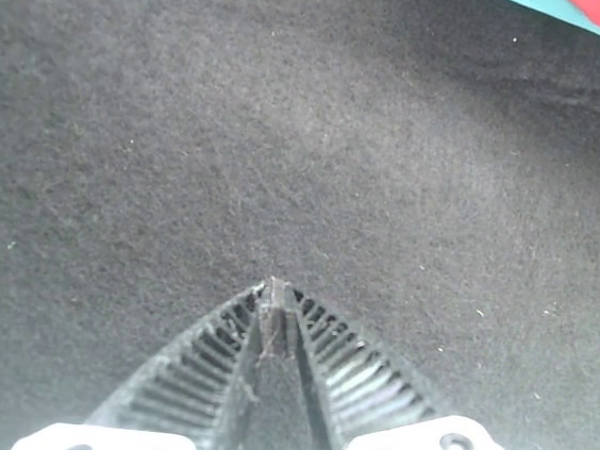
The distance between the lens and the spot at [448, 315] is 16.3 cm.
Between the spot at [379, 263] and the spot at [356, 337], the one more in the foreground is the spot at [356, 337].
The range from the camera to the spot at [367, 286] is 16.1 cm.
The distance between the camera and the spot at [486, 345] comes out to 16.4 cm.
The spot at [577, 149] appears at a camera distance of 18.3 cm.
The camera is separated from the spot at [530, 20] by 19.1 cm.
Going straight from the spot at [486, 345] to the spot at [356, 337] covers 7.9 cm.
